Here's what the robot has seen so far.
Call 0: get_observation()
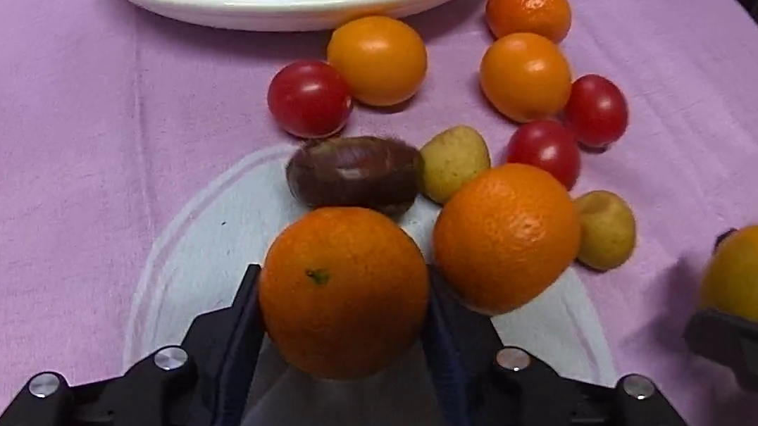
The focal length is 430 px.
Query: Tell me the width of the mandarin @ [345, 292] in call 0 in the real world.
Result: 0.04 metres
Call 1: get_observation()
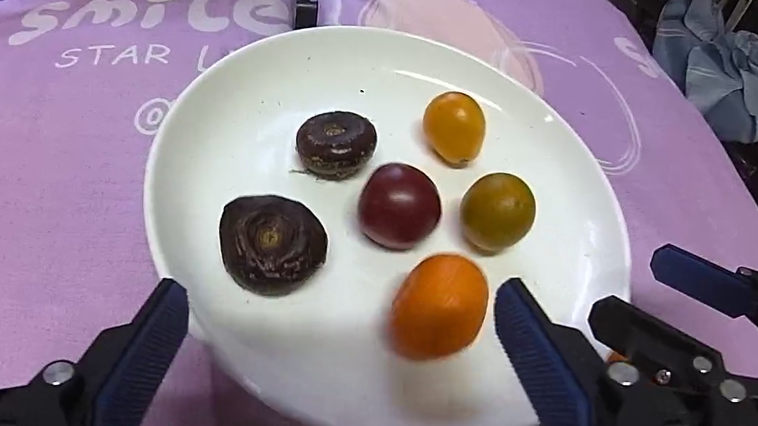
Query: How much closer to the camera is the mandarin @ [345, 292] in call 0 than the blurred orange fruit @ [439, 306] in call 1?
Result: 0.05 metres
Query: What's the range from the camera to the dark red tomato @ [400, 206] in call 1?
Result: 0.19 metres
